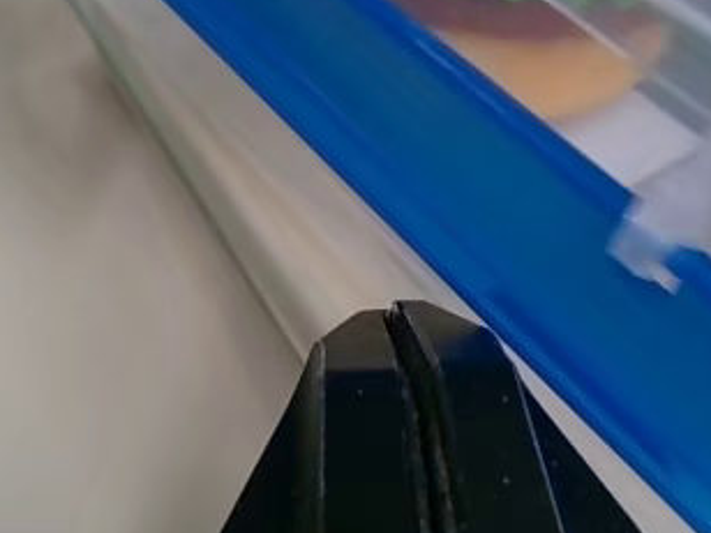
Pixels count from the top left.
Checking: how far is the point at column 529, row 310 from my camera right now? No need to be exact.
I'd say 10 centimetres.
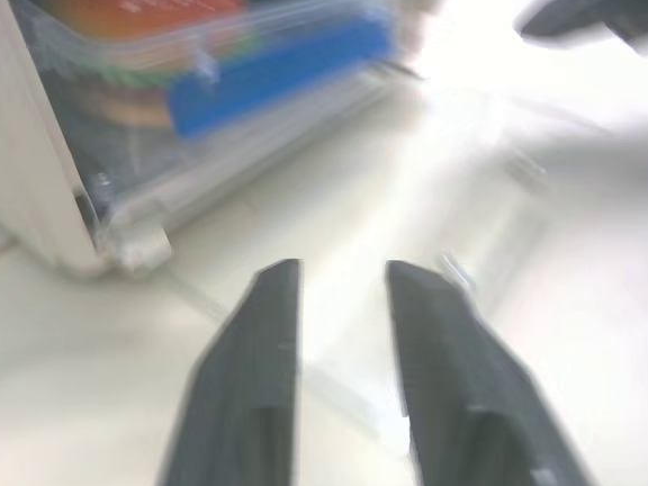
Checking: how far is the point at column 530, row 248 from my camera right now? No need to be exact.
I'd say 22 centimetres.
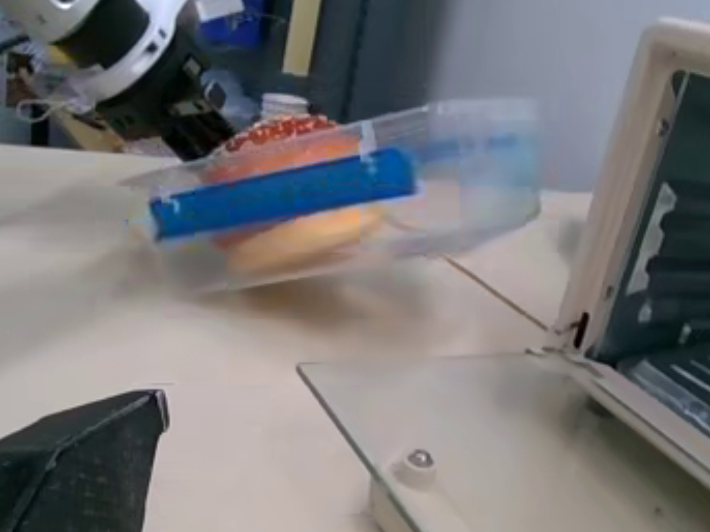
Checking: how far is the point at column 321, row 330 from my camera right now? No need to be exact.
I'd say 45 centimetres.
